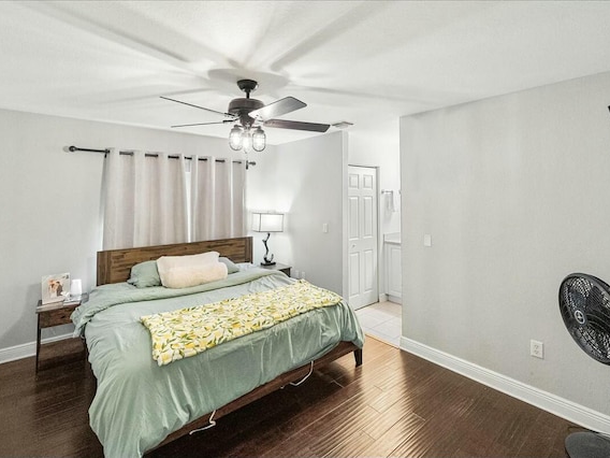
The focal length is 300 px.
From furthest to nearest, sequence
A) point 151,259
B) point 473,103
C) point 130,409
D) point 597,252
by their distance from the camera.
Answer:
point 151,259 → point 473,103 → point 597,252 → point 130,409

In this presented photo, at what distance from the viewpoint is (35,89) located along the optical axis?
239 centimetres

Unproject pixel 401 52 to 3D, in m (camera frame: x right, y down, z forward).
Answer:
(0.57, -1.06, 1.83)

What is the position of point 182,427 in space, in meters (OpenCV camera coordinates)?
(-0.74, 1.18, 1.79)

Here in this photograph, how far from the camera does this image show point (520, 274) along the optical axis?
255 cm

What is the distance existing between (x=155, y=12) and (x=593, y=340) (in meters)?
2.97

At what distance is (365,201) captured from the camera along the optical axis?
456 centimetres

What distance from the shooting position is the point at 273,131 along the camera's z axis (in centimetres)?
387

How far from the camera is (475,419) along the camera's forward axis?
226 centimetres

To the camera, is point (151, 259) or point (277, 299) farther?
point (151, 259)

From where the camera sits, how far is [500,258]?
2.65 meters

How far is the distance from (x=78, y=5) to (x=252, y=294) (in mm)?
2328

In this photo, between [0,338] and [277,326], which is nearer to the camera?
[277,326]

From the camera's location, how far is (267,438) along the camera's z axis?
204 centimetres

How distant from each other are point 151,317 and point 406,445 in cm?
196

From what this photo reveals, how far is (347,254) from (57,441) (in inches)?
125

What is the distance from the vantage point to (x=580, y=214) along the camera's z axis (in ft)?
7.38

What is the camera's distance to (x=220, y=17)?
1.46 m

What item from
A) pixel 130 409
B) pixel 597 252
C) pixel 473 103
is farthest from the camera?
pixel 473 103

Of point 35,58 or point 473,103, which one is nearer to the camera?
point 35,58

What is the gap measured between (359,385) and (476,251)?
1595 mm

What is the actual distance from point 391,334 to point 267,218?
2.28m

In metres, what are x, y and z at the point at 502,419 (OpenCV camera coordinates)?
(1.44, 1.39, 2.27)
